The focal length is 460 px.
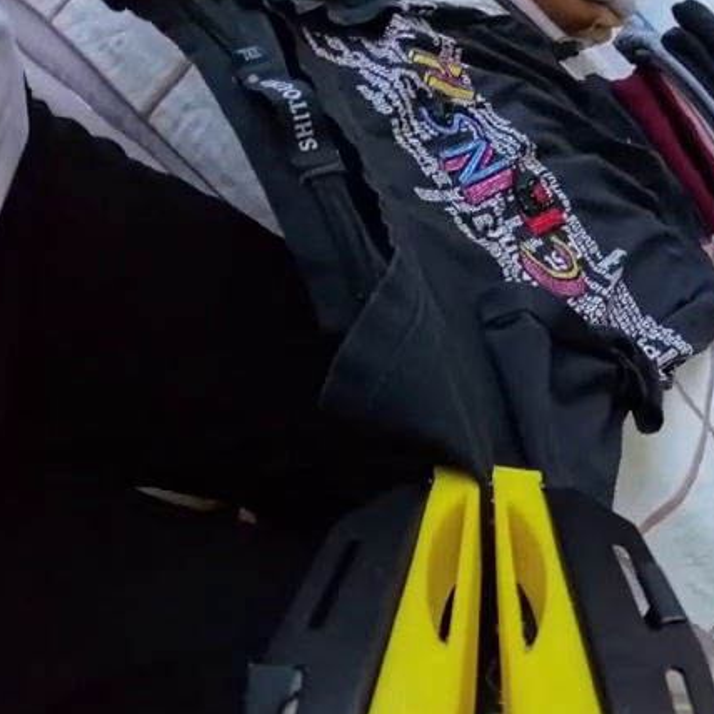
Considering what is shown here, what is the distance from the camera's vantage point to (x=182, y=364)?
26.0 cm

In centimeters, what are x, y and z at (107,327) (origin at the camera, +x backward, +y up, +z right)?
(-24.1, 2.3, -13.0)

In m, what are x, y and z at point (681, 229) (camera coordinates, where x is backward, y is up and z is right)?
(-0.618, 0.237, 0.470)

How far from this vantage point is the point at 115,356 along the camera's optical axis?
24.5 cm

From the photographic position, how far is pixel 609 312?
393mm

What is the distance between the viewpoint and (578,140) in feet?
1.710

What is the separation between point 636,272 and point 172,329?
1.450 feet

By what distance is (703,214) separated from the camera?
2.138 feet

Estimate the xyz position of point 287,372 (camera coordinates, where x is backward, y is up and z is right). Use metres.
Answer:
(-0.277, -0.008, -0.040)

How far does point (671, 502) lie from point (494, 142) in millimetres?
382

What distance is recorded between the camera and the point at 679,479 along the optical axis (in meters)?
0.365

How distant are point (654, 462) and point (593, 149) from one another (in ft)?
1.309

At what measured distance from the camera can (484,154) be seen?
40.1 centimetres

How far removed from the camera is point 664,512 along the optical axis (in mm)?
365

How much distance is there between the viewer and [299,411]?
0.918 ft
